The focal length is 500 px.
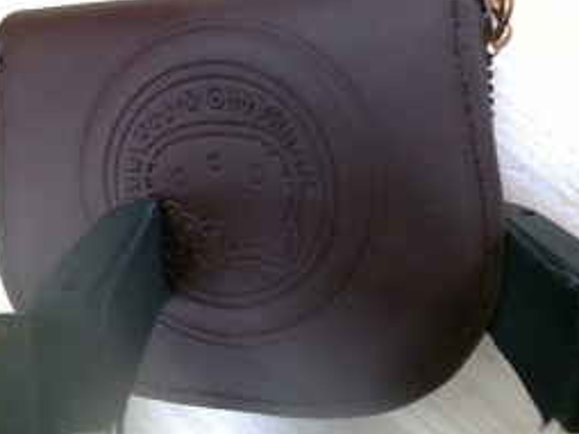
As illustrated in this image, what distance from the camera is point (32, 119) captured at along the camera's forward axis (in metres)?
0.10

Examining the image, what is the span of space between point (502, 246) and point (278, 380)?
5.1 centimetres

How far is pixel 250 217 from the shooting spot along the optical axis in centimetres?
9.5

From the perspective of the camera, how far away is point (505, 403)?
0.12 metres

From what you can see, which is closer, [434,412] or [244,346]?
[244,346]

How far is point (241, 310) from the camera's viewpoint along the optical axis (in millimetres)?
100

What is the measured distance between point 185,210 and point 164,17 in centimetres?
3.8

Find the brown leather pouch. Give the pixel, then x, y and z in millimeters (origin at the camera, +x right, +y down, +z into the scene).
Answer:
(244, 189), at (-9, -5, 94)

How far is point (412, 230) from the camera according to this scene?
0.09 metres

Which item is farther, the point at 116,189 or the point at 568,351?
the point at 116,189

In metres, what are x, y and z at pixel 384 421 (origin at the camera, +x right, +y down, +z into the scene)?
(0.024, 0.051, 0.127)

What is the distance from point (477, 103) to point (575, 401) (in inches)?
1.87

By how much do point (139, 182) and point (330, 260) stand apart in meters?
0.04

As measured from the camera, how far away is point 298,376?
0.331 feet

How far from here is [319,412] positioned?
10.2cm

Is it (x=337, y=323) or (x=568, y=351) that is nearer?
(x=568, y=351)

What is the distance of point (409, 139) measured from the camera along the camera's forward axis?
0.09 meters

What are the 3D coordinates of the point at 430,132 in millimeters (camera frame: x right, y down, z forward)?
(25, -15, 87)
